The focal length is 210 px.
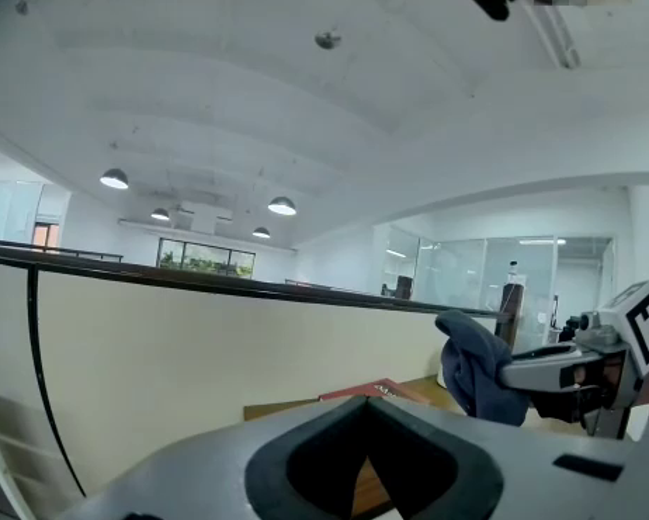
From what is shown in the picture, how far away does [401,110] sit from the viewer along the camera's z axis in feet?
8.439

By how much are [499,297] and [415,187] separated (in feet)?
7.352

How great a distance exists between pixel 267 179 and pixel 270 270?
2.383m

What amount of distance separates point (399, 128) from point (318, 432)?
3670 millimetres

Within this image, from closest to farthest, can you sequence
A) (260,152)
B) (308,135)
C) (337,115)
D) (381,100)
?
(381,100)
(337,115)
(308,135)
(260,152)

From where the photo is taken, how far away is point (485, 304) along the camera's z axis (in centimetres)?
282.5

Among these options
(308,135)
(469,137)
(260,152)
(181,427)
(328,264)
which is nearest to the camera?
(181,427)

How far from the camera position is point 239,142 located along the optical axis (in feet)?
11.597

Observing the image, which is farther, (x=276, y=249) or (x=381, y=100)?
(x=276, y=249)

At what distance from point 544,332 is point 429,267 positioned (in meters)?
2.438

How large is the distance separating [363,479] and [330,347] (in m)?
0.312

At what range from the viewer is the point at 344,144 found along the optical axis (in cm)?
339.0

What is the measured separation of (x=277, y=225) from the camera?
589.2 cm

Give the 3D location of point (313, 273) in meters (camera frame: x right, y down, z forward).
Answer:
(-0.255, 0.313, 5.060)

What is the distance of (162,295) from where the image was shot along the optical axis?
368 mm

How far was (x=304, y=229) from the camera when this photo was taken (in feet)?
18.002

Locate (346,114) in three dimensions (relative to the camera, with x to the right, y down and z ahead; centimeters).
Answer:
(25.0, -211.8, 282.5)

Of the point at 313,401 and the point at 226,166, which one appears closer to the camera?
the point at 313,401

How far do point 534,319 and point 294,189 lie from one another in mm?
5195

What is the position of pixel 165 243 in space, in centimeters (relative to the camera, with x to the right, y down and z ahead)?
(-404.8, -51.5, 492.0)

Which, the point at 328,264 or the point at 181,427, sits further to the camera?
the point at 328,264

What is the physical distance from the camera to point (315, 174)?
4.277m

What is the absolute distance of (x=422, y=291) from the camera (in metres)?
3.910
